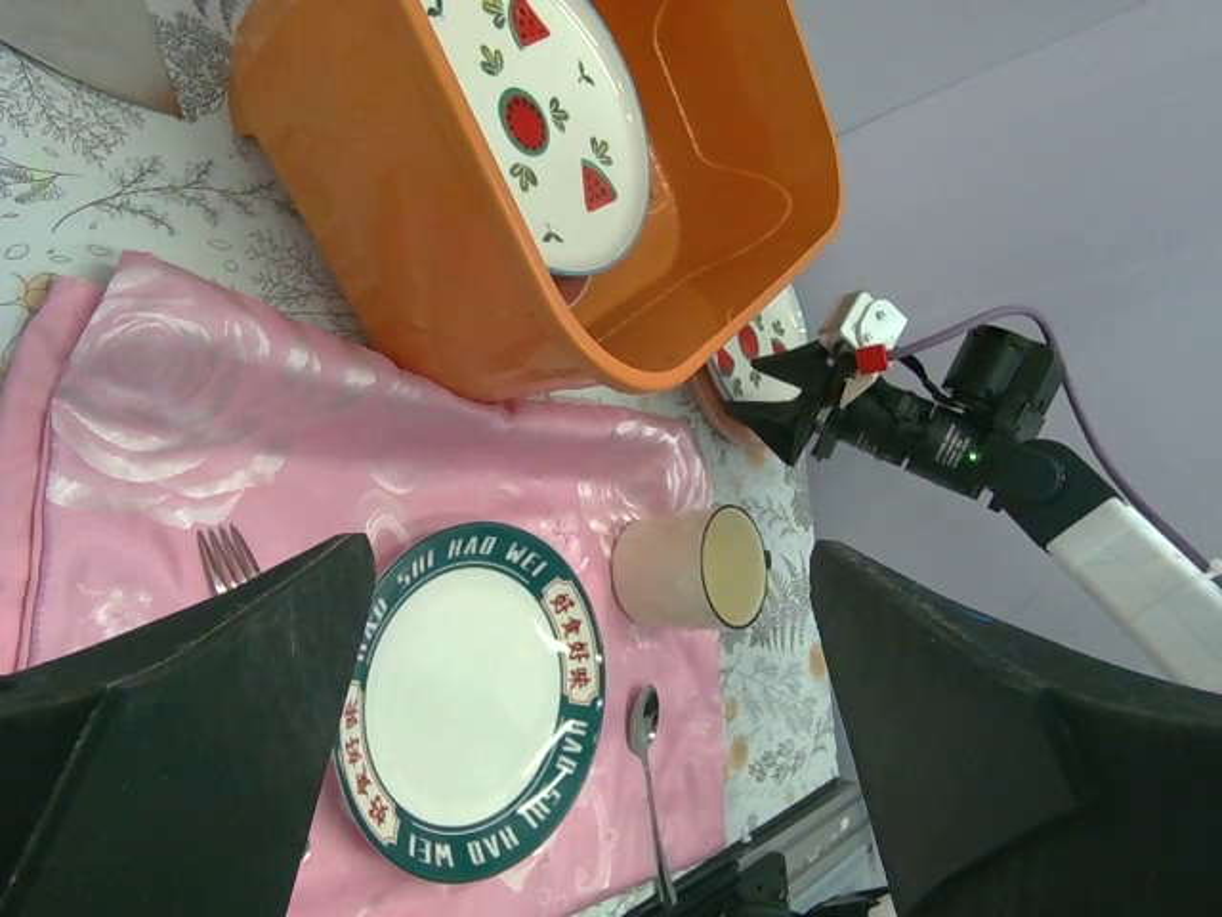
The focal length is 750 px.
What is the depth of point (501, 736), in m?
0.456
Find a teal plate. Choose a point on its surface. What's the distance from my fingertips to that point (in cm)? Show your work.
Where the fingertips would meet: pixel (589, 556), depth ≈ 14.9 cm
Teal plate: pixel (478, 692), depth ≈ 44.8 cm
Forward = object depth - fingertip depth = 44.8 - 14.9 = 29.9 cm
Right of the fingertips ≈ -6.9 cm
Down from the fingertips ≈ 11.8 cm
Straight-line distance = √(forward² + right² + down²) = √(29.9² + (-6.9)² + 11.8²) = 32.9 cm
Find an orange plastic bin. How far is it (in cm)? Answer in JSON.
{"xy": [346, 86], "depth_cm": 31.4}
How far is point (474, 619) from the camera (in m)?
0.453
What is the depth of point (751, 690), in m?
0.688
